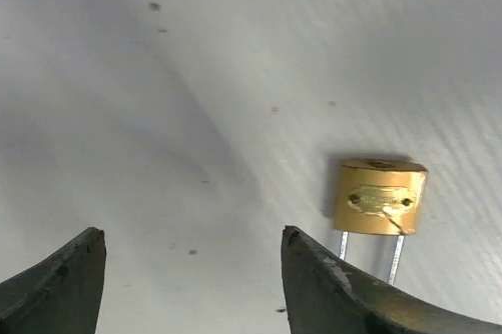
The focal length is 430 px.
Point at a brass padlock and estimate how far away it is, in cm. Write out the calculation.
Position in the image: (381, 183)
Opposite edges: (334, 209), (416, 226)
Span in the image = √((416 − 334)² + (226 − 209)²) = 84 px
True span ≈ 3.0 cm
Distance = focal length × true span ÷ span in the image = 430 × 3.0 ÷ 84 = 15.4 cm
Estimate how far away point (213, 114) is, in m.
0.161
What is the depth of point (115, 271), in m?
0.190
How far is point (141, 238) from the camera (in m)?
0.183
